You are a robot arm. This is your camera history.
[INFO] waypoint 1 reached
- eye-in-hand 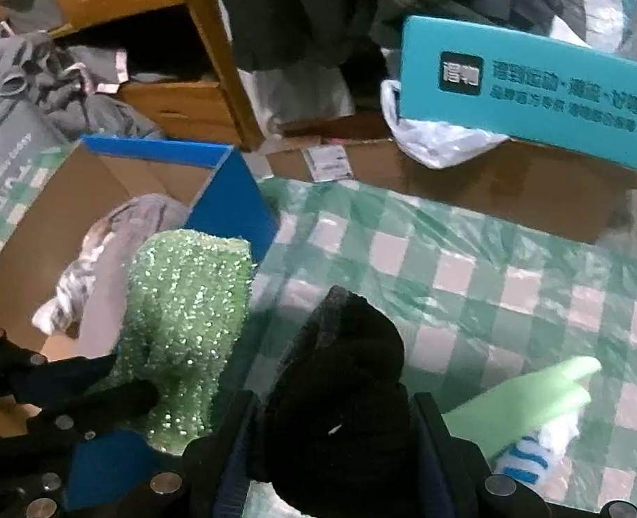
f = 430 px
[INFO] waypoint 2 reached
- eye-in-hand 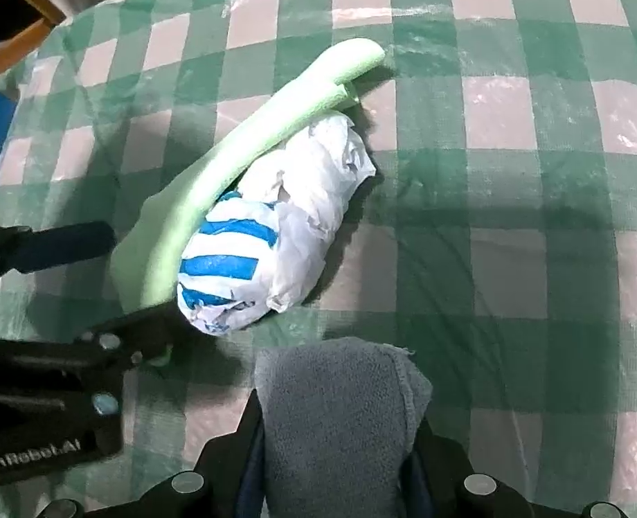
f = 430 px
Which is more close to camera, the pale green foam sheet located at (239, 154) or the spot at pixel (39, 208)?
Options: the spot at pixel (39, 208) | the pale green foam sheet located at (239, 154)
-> the pale green foam sheet located at (239, 154)
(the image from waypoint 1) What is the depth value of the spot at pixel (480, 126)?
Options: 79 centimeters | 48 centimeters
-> 48 centimeters
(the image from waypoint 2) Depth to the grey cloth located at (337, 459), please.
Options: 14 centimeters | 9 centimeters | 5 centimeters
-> 9 centimeters
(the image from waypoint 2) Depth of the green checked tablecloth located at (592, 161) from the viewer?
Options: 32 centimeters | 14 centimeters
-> 14 centimeters
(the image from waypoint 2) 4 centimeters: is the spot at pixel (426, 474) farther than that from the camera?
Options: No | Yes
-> Yes
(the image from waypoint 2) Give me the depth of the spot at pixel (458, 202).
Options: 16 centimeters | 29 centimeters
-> 16 centimeters
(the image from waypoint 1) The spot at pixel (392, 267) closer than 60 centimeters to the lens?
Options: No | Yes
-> Yes
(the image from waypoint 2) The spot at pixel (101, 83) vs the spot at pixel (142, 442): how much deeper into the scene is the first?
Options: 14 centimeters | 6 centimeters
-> 6 centimeters
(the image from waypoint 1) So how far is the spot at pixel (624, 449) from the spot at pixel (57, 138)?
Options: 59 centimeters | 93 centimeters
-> 93 centimeters
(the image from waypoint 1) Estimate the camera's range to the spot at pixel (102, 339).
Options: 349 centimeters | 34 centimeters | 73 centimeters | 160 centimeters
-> 34 centimeters
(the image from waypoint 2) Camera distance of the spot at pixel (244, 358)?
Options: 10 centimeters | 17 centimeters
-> 17 centimeters
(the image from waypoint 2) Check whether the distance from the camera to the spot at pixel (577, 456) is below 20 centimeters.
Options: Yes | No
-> Yes
